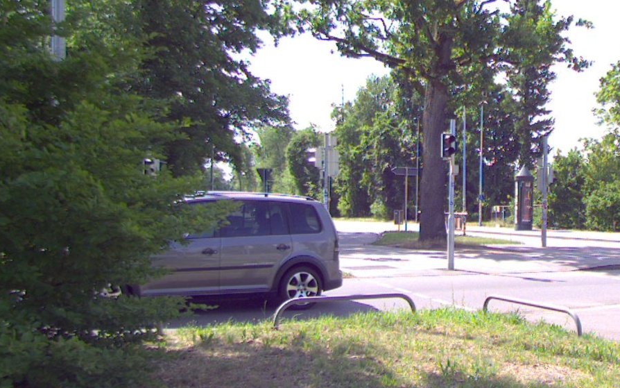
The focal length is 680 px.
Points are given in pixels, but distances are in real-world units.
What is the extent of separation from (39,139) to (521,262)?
1391 cm

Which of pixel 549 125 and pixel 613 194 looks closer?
pixel 613 194

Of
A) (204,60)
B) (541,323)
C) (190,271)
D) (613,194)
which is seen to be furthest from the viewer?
(613,194)

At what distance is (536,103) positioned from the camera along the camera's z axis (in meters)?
67.3

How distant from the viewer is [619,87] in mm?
74045

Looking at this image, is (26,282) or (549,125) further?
(549,125)

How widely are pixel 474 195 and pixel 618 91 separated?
824 inches

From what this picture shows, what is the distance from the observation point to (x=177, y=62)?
31569 mm

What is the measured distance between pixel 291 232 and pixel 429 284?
3370 mm

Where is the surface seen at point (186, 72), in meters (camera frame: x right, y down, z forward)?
(-5.17, -5.05, 31.51)

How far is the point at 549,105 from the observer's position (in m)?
68.4

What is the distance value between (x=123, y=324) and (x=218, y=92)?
104 feet

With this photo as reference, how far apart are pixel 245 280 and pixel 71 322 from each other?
593 cm

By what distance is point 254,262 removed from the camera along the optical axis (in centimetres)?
1000

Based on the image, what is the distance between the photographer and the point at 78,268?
4144mm

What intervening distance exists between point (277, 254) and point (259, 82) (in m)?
26.0

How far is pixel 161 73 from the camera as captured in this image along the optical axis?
33.0 meters

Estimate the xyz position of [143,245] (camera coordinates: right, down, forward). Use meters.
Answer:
(-1.04, 0.32, 4.65)

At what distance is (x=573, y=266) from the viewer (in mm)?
15904

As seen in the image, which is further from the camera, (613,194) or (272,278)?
(613,194)

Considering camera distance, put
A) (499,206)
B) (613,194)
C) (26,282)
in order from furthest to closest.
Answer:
(499,206)
(613,194)
(26,282)

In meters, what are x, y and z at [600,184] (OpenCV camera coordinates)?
(23.65, -0.79, 52.76)

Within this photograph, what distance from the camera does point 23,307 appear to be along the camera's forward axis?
4.12 metres
